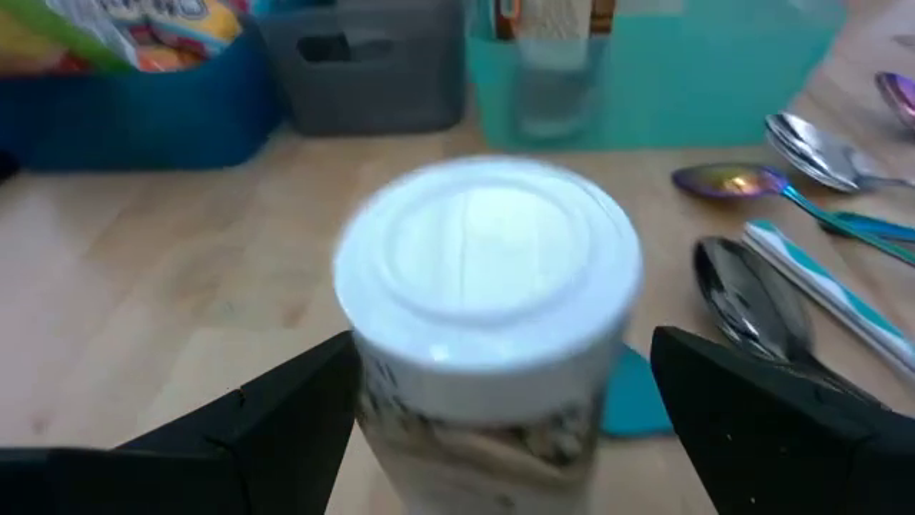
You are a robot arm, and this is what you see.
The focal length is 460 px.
Centering the claw on the blue bin at pixel column 694, row 70 means moving it 10.8 centimeters right and 6.7 centimeters up.
The side offset from the fingertips to the white lid at pixel column 488, row 262 works out to 0.5 centimeters left.
According to the wrist camera, the white lid at pixel column 488, row 262 sits relative to the claw's center line at 2.7 centimeters up.
The forward distance from the fingertips along the gripper's pointing direction to the blue bin at pixel column 694, row 70 is 15.7 centimeters.
